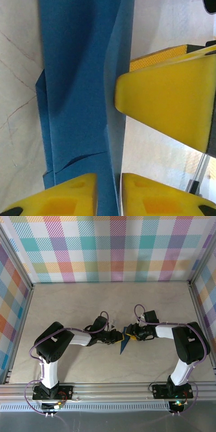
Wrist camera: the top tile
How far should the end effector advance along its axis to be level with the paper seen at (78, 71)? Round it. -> 3 centimeters
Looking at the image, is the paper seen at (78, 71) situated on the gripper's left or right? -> Left
